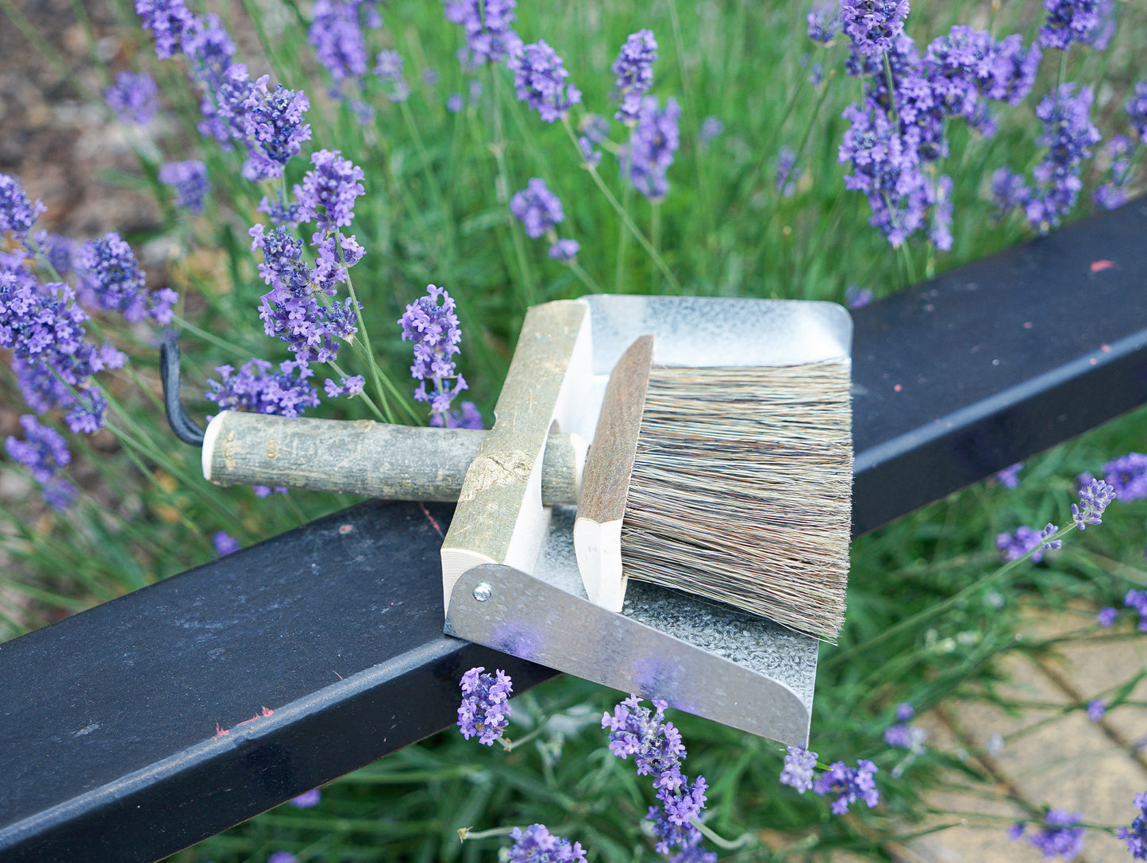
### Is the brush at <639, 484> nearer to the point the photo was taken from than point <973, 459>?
Yes

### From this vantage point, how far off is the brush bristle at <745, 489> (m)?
0.36

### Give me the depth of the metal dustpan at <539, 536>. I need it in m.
0.37

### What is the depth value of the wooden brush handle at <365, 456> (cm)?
37

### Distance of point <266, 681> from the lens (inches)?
14

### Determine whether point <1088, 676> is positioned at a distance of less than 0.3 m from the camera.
No

